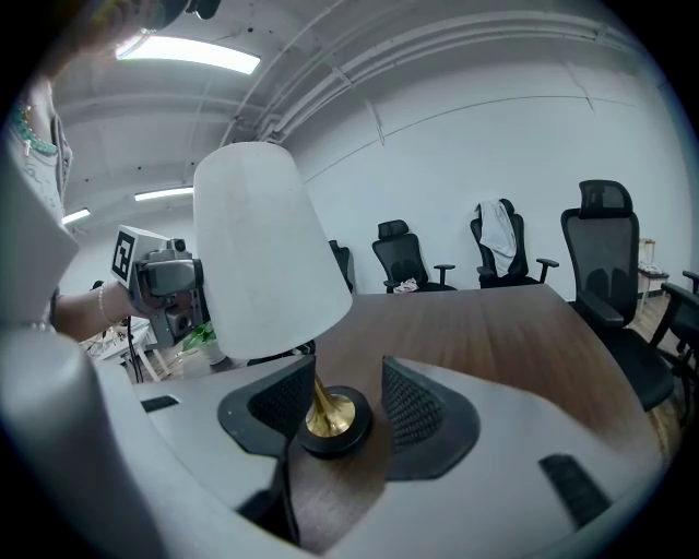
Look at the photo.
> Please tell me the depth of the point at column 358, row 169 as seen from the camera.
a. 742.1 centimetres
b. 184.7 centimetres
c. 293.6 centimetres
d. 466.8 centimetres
b. 184.7 centimetres
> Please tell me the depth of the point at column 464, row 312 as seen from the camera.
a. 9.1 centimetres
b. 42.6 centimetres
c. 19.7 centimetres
b. 42.6 centimetres
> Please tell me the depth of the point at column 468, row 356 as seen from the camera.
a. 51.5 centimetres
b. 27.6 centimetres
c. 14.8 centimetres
b. 27.6 centimetres
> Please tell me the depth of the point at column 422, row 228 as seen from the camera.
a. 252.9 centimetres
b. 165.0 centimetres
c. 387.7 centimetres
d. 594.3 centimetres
b. 165.0 centimetres
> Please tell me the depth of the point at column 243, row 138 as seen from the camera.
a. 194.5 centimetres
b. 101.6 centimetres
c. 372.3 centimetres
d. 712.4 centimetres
a. 194.5 centimetres
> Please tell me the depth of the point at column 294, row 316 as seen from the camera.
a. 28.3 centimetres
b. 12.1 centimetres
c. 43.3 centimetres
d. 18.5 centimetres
b. 12.1 centimetres
